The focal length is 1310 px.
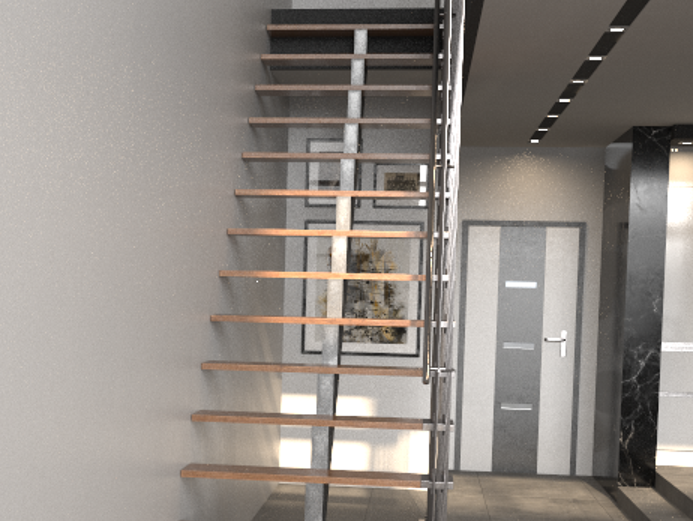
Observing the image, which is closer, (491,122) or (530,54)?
(530,54)

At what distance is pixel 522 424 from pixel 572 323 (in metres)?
0.91

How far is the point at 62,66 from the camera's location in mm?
3703

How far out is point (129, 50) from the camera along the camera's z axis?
4.55 metres

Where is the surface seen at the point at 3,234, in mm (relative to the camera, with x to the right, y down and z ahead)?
(-845, -64, 3192)

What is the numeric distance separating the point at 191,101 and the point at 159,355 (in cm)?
122

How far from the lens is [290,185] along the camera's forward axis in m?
9.81

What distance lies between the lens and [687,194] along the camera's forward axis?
9.77 metres

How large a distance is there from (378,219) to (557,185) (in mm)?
1860

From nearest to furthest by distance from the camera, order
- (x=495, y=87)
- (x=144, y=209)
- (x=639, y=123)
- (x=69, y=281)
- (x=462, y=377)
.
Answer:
(x=69, y=281)
(x=144, y=209)
(x=495, y=87)
(x=639, y=123)
(x=462, y=377)

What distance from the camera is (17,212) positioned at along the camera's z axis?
3299 millimetres

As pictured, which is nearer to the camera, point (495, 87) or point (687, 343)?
point (495, 87)

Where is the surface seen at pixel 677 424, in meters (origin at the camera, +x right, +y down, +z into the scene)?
(2.39, 1.20, 9.73)

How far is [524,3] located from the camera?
18.2 ft

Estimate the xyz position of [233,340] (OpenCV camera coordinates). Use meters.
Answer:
(-0.62, 0.44, 7.19)

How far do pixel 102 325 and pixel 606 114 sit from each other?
543cm

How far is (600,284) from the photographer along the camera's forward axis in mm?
10802

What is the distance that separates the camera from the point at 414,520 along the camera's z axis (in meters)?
8.40

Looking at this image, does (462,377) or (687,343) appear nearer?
(687,343)

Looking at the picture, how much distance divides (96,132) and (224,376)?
9.72ft

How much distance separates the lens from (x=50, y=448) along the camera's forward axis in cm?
362

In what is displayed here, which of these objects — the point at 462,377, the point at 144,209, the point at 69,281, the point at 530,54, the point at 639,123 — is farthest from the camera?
the point at 462,377

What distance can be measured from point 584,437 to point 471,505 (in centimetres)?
206
